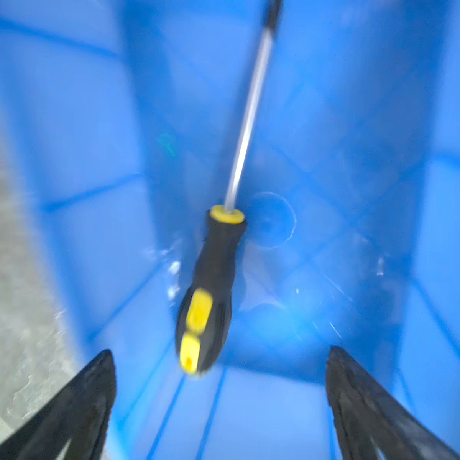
**Give me the side offset to the screwdriver located at column 208, row 294, measured from the fingertips. (Unit: centimetres)**
left 0.4

